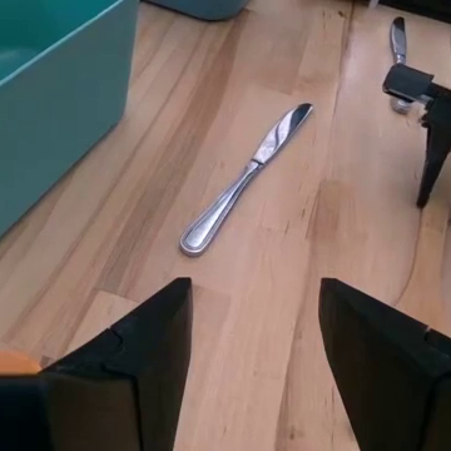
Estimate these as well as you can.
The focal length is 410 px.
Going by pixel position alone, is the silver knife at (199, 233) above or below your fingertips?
above
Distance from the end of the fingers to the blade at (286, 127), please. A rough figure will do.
roughly 30 cm
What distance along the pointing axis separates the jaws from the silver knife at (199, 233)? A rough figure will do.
roughly 18 cm
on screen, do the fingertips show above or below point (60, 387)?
above
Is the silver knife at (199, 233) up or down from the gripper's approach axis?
down
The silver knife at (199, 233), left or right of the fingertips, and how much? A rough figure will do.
3 cm to the left
